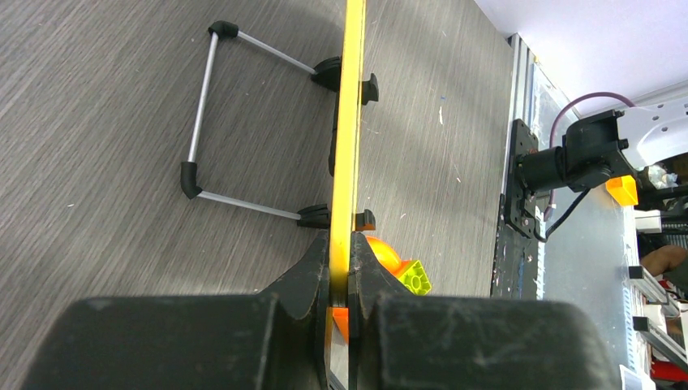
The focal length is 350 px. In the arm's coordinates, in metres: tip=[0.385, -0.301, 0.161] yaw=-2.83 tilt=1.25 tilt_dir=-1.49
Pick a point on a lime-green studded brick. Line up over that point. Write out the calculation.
Lime-green studded brick: at (411, 276)
Going straight down, the gripper lands at: (230, 268)
Offset right in the picture ~ 0.164 m
Offset up in the picture ~ 0.001 m
Picture right, in the arm's axes = (cos(yaw), sin(yaw)) = (cos(-2.83), sin(-2.83)) = (-0.952, -0.307)
Picture up, in the arm's axes = (-sin(yaw), cos(yaw)) = (0.307, -0.952)
Move = offset right * picture right + offset up * picture up = 0.164 * (-0.952, -0.307) + 0.001 * (0.307, -0.952) = (-0.156, -0.051) m
Goal = tip + move = (0.385, -0.301) + (-0.156, -0.051) = (0.229, -0.352) m
Distance to move = sqrt((-0.156)**2 + (-0.051)**2) = 0.164 m
Lined up before moving (within 0.02 m)? 0.164 >= 0.02, so no
